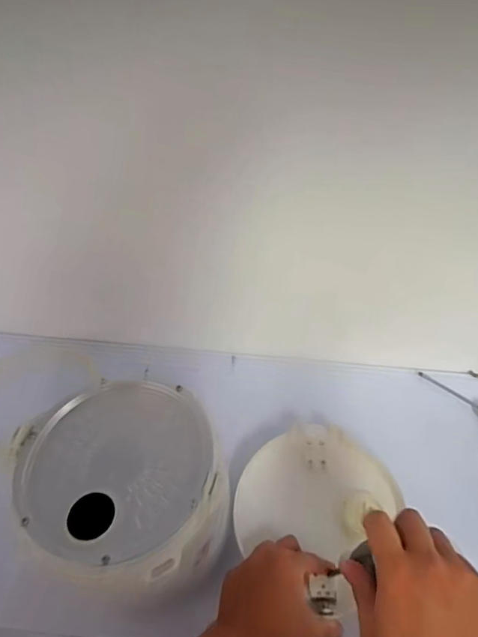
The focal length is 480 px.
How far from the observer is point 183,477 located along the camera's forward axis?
47.3cm

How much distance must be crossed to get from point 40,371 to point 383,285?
0.576 m

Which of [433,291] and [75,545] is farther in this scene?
[433,291]

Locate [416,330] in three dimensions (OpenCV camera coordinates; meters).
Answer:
(0.301, 0.020, 0.779)

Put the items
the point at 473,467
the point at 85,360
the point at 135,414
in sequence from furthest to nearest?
the point at 85,360 → the point at 473,467 → the point at 135,414

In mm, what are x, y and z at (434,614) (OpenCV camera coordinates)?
(129, 194, 312)

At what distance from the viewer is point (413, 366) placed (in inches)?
31.22

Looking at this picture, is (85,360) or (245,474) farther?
(85,360)

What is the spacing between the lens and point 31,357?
800mm

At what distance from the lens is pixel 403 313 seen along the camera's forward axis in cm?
78.0

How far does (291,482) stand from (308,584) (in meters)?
0.113

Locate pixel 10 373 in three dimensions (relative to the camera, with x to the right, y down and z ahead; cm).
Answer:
(-35.7, 8.6, 79.4)

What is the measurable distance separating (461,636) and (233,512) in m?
0.316

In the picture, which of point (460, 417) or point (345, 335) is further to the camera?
point (345, 335)

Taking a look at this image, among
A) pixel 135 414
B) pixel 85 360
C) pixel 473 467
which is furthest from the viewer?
pixel 85 360

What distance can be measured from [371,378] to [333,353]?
0.279 feet

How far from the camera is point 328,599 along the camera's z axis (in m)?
0.538

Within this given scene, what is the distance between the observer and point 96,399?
1.748 feet

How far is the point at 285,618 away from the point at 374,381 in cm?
39.5

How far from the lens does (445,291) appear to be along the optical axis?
0.750 m

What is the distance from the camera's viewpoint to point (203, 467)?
0.473m

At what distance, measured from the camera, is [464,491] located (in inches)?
28.30

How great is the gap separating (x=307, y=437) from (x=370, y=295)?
0.274 m
